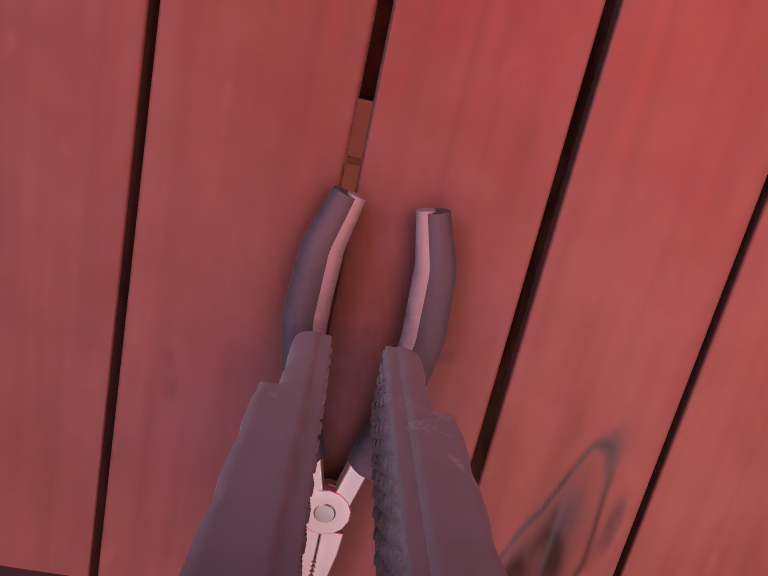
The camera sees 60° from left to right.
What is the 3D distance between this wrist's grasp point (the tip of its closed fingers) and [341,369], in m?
0.03

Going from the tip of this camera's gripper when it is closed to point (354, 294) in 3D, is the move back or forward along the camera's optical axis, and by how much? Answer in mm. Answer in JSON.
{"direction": "forward", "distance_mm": 20}

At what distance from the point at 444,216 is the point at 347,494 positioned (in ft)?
0.35

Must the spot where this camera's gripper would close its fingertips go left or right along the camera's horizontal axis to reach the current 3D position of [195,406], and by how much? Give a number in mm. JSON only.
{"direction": "left", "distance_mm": 58}

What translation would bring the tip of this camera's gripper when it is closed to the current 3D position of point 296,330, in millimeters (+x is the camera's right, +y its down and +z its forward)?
(-18, -14, 9)

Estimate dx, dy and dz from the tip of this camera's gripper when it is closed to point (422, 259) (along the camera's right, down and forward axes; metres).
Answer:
(0.022, -0.036, 0.005)

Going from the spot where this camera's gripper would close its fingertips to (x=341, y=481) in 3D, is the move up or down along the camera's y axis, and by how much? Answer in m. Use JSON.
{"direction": "down", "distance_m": 0.042}

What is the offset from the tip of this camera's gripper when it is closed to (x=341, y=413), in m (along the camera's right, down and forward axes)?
(-0.005, 0.018, 0.033)

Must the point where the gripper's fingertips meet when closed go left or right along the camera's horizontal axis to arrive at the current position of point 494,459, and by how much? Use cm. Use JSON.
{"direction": "right", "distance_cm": 5.1}

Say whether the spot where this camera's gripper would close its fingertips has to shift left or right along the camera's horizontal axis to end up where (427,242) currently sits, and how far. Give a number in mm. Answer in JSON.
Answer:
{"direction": "right", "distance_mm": 24}

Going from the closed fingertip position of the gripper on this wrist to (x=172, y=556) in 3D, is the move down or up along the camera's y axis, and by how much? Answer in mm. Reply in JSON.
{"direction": "down", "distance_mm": 77}

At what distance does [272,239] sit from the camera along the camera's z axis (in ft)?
0.72

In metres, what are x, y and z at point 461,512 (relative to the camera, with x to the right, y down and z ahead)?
(0.014, 0.040, 0.119)

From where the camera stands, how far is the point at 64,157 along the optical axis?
21.1 cm

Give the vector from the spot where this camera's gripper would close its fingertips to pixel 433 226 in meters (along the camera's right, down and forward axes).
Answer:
(0.025, -0.047, 0.001)

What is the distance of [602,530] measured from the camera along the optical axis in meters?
0.26

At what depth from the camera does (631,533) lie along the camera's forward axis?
262 millimetres

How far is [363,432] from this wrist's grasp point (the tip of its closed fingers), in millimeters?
36
